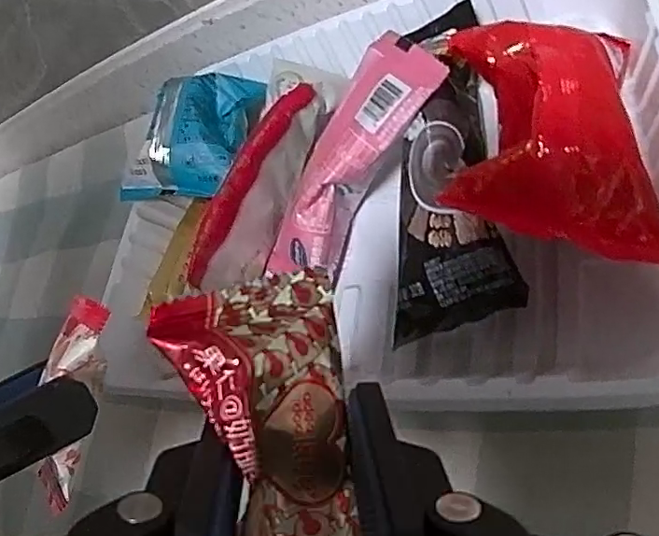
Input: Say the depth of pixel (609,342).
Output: 17.3 cm.
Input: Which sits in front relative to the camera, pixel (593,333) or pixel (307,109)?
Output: Pixel (593,333).
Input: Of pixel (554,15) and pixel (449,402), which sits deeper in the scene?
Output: Pixel (554,15).
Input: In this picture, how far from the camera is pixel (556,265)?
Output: 19.4 cm.
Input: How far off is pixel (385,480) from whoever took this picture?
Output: 9.0 cm.
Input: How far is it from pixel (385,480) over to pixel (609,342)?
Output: 12.1 cm.
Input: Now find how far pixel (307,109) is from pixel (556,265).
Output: 13.5 cm.
